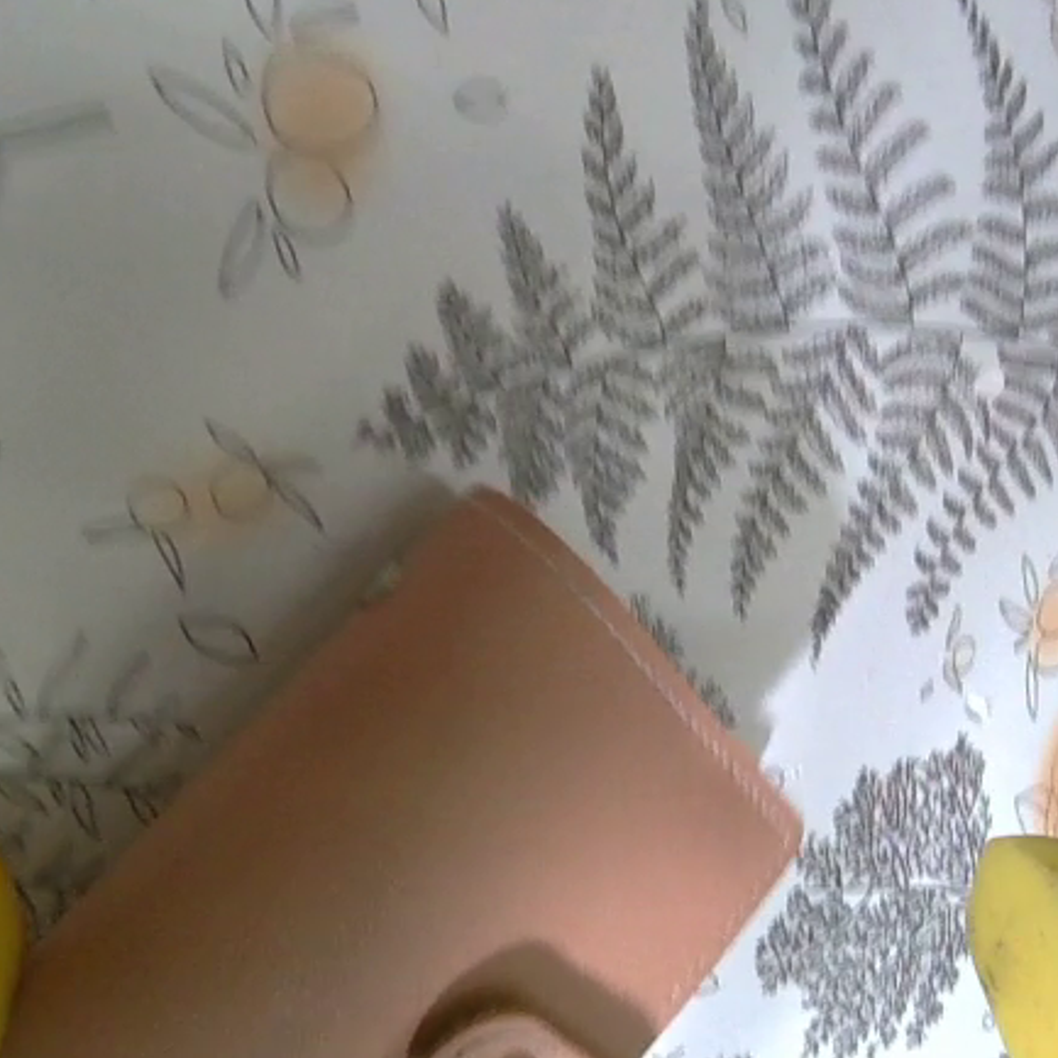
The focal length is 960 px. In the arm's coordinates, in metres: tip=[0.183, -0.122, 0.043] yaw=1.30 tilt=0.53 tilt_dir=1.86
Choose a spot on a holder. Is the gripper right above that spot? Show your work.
Holder: pixel (419, 839)
Going straight down, the gripper lands at: (450, 850)
Offset right in the picture ≈ -0.003 m
Offset up in the picture ≈ 0.001 m
Picture right, in the arm's axes = (cos(yaw), sin(yaw)) = (cos(1.30), sin(1.30)) = (0.267, 0.964)
Picture up, in the arm's axes = (-sin(yaw), cos(yaw)) = (-0.964, 0.267)
Move = offset right × picture right + offset up × picture up = -0.003 × (0.267, 0.964) + 0.001 × (-0.964, 0.267) = (-0.002, -0.003) m
Goal = tip + move = (0.183, -0.122) + (-0.002, -0.003) = (0.181, -0.125) m
Length of the move = √((-0.002)² + (-0.003)²) = 0.004 m
Lined up (within 0.02 m)? 0.004 < 0.02, so yes
